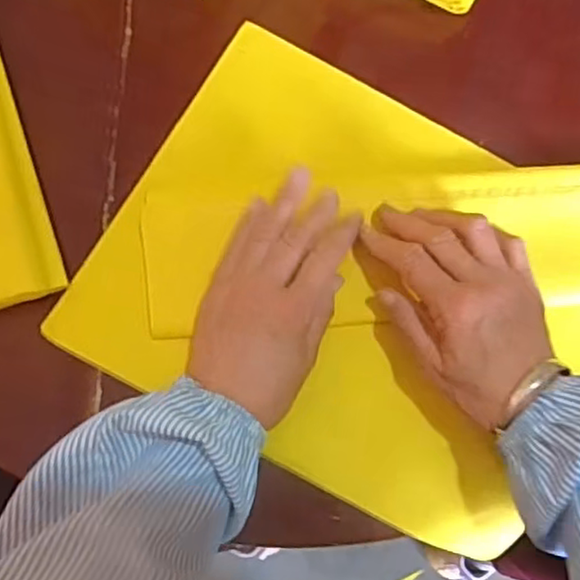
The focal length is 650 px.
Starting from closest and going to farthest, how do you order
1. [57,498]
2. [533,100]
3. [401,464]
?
1. [57,498]
2. [401,464]
3. [533,100]

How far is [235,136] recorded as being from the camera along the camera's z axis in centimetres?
47.3

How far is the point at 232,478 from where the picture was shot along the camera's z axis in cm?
36.4

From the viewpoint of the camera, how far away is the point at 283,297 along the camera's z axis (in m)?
0.40

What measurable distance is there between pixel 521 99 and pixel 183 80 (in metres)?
0.25

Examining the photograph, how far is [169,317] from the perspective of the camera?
0.46 meters

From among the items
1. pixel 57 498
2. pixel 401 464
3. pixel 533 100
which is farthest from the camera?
pixel 533 100

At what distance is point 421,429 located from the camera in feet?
1.42

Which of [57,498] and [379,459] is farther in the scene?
[379,459]

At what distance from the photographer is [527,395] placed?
13.99 inches

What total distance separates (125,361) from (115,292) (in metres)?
0.05

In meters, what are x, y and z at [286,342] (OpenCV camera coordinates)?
(-0.001, 0.034, 0.398)

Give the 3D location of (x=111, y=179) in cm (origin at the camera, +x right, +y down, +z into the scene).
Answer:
(-12.2, -7.5, 48.3)

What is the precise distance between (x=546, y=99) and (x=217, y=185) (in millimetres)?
253

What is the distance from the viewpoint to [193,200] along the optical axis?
46.9 cm

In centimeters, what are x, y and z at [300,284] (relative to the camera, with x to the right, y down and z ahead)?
(0.8, -0.2, 40.4)

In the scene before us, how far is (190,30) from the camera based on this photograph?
514mm

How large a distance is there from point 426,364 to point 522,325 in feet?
0.21

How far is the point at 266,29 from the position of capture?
1.661 ft

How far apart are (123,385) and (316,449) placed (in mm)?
138

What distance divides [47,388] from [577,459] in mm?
372

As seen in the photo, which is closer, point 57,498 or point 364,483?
point 57,498
